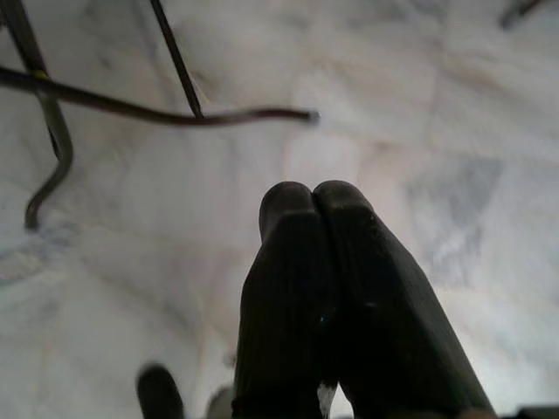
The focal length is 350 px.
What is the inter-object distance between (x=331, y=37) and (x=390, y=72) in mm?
157

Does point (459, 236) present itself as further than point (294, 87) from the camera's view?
No

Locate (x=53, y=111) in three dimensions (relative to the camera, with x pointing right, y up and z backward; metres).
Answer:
(-0.301, 0.129, -0.474)

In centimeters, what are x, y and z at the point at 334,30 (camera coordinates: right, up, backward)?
(12.8, 39.8, -79.3)

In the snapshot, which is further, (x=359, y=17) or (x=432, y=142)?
(x=359, y=17)

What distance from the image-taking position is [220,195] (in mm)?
704

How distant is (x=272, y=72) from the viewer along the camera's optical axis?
0.78 meters

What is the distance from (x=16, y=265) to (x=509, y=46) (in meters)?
1.14

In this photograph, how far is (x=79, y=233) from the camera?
29.01 inches

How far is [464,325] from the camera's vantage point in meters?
0.61

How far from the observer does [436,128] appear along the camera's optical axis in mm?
687

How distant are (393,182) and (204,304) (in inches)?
16.56

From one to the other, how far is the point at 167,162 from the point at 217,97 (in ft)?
0.59

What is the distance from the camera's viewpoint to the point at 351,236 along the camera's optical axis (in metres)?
0.07

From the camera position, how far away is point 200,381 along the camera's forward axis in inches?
25.09

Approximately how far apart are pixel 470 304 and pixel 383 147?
322mm

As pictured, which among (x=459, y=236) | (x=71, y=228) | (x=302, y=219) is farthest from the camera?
(x=71, y=228)

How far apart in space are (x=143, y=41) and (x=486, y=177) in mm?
795

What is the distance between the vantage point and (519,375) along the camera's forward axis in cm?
59.0

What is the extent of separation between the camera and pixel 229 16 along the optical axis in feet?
2.70

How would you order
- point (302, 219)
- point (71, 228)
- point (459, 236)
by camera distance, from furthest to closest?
point (71, 228), point (459, 236), point (302, 219)

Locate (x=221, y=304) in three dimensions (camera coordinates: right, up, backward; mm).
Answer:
(-105, -179, -655)

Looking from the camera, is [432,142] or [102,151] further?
[102,151]
